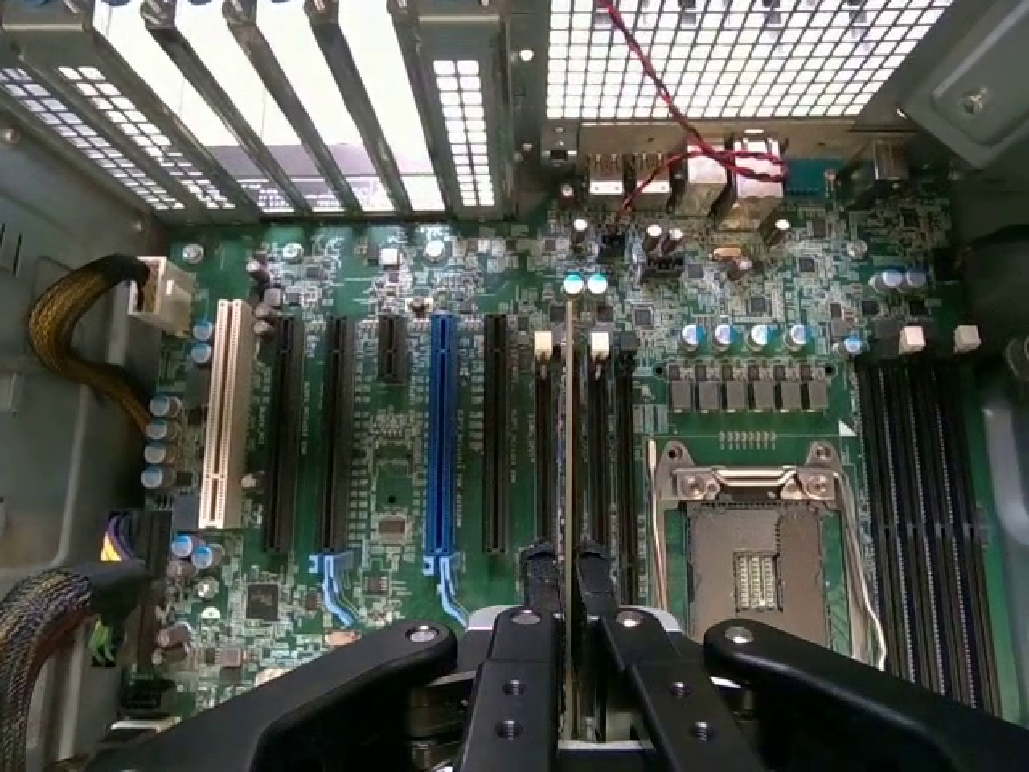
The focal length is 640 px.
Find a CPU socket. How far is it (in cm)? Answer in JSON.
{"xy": [754, 555], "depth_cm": 23.1}
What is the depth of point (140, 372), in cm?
24.6
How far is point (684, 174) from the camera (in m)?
0.23
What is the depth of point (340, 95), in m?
0.18
